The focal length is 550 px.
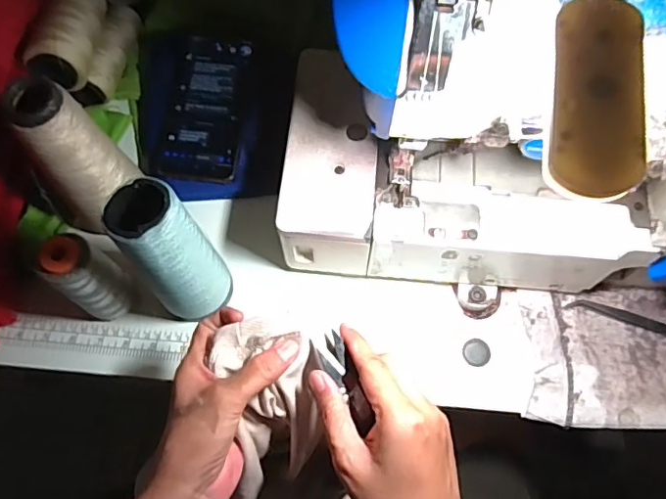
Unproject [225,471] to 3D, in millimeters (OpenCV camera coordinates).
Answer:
(-68, 142, 348)

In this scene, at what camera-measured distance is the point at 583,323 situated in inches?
19.91

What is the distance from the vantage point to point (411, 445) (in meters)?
0.309

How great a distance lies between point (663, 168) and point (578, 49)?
0.111 metres

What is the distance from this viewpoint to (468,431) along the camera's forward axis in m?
0.591

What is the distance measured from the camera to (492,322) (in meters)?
0.511

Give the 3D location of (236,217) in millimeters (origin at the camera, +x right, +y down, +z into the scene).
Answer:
(-96, -32, 546)

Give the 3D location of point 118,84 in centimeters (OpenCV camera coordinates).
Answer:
(-23.2, -17.9, 59.3)

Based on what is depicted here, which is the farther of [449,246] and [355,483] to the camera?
[449,246]

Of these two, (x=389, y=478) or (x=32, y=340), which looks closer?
(x=389, y=478)

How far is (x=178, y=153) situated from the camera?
1.754 feet

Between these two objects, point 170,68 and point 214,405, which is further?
point 170,68

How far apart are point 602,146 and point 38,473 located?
1361 millimetres

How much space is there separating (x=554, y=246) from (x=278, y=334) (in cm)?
22.5

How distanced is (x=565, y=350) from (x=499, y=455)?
6.52 inches

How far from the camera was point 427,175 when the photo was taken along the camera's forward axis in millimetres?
449

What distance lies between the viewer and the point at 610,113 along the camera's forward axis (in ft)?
0.648

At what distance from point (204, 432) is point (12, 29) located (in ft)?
1.367

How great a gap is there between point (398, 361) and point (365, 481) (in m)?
0.197

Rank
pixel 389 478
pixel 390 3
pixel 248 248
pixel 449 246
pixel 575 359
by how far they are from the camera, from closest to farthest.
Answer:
1. pixel 390 3
2. pixel 389 478
3. pixel 449 246
4. pixel 575 359
5. pixel 248 248

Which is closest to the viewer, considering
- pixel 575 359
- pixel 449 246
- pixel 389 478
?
pixel 389 478

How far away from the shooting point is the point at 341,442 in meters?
0.328

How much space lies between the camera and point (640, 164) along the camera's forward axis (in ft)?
0.633
